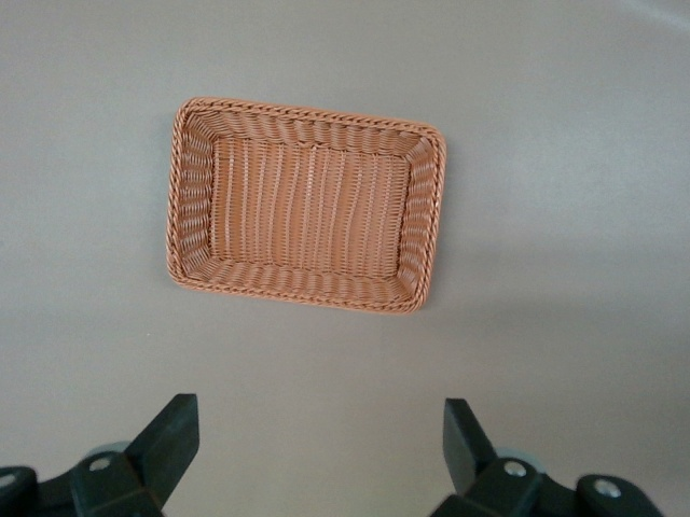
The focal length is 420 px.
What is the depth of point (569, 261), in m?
0.603
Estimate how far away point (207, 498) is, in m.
0.653
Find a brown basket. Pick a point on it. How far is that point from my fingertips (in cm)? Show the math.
Where the fingertips would meet: at (322, 420), depth ≈ 16.4 cm
Brown basket: at (305, 205), depth ≈ 58.7 cm
Ahead = object depth − fingertip depth = 58.7 − 16.4 = 42.3 cm
Right of the fingertips ≈ -5.0 cm
Down from the fingertips ≈ -14.3 cm
Total distance = √(ahead² + right² + down²) = √(42.3² + (-5.0)² + (-14.3)²) = 44.9 cm
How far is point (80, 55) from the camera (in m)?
0.570
